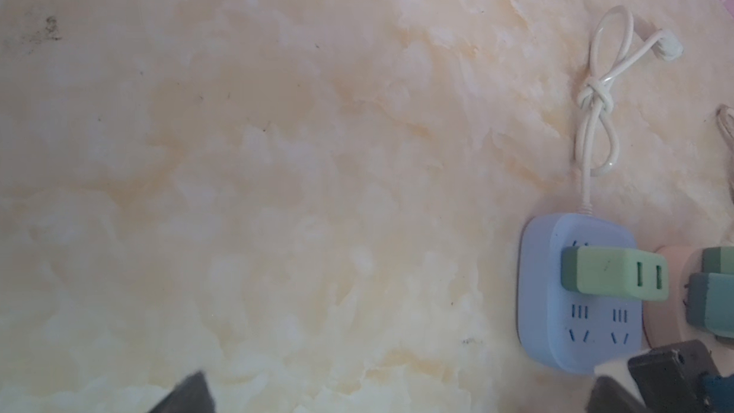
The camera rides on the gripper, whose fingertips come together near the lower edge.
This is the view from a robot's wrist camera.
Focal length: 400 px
Would you say the teal cube adapter near (728, 299) is less than 580mm from the gripper's fingertips? (yes/no) -> Yes.
how far do I still have to push forward to be even with the light-green cube adapter near (598, 270)
In mm, please. No need to be exact. -> About 122mm.
Left/right offset of the light-green cube adapter near (598, 270) with respect to the end effector (mm)? No need to be exact. -> Right 121mm.
